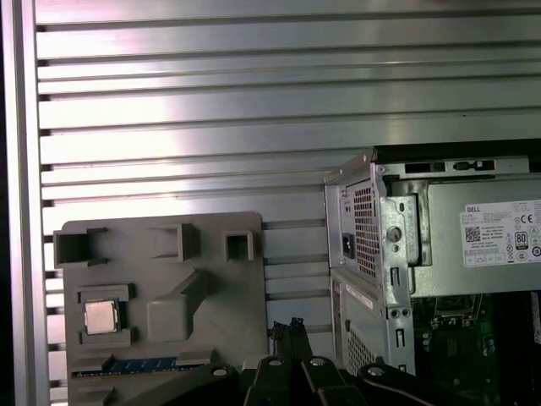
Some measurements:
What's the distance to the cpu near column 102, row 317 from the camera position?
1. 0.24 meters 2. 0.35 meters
2. 0.35 meters
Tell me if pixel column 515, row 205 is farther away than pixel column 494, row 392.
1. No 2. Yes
1. No
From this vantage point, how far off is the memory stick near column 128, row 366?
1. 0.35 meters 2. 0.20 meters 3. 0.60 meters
1. 0.35 meters
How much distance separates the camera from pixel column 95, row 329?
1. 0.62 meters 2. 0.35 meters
2. 0.35 meters
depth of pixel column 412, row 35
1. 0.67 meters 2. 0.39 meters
2. 0.39 meters
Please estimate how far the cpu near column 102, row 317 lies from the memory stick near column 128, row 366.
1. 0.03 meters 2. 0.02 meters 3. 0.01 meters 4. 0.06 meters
4. 0.06 meters
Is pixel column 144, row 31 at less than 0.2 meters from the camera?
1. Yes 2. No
2. No
